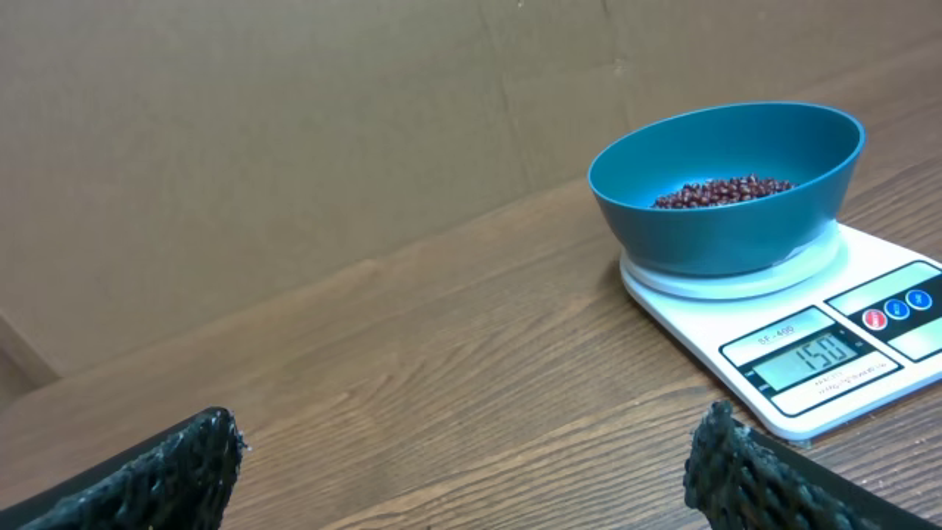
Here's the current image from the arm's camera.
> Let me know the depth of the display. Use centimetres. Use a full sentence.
Along the camera's viewing axis, the display is 26.2 centimeters out.
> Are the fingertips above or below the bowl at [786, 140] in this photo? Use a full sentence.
In the photo, the fingertips are below the bowl at [786, 140].
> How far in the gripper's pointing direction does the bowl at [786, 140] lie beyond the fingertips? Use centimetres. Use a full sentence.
The approach-axis offset between the TCP and the bowl is 28.6 centimeters.
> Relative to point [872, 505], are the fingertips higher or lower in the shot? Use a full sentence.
The fingertips are higher in the shot.
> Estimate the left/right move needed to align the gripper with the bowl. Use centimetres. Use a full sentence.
Centering the tool tip on the bowl calls for a sideways translation of 23.2 centimeters to the right.
